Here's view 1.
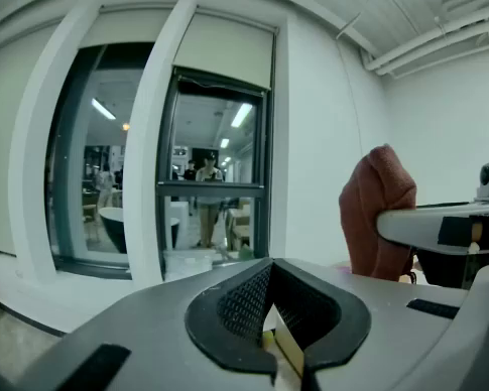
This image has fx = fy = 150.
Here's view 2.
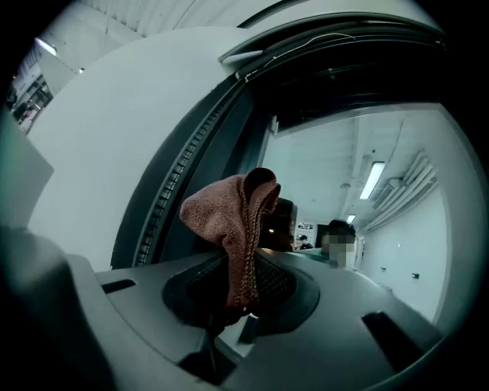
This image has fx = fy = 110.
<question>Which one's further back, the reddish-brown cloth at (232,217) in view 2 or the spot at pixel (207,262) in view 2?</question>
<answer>Farther: the reddish-brown cloth at (232,217) in view 2</answer>
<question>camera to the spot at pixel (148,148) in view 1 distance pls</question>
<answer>It's roughly 71.7 cm from the lens.</answer>
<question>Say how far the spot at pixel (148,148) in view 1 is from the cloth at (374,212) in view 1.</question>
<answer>I'd say 89.9 cm.</answer>
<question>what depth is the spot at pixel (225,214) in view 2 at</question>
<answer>The camera is 9.3 cm from the spot at pixel (225,214) in view 2.</answer>
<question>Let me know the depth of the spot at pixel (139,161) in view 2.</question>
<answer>Maybe 15.3 cm.</answer>
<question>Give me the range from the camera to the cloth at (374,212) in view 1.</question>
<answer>I'd say 10.3 cm.</answer>
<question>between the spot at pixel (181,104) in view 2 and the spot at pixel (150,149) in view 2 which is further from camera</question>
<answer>It's the spot at pixel (181,104) in view 2.</answer>
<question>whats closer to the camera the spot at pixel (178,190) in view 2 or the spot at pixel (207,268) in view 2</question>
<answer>Should be the spot at pixel (207,268) in view 2.</answer>
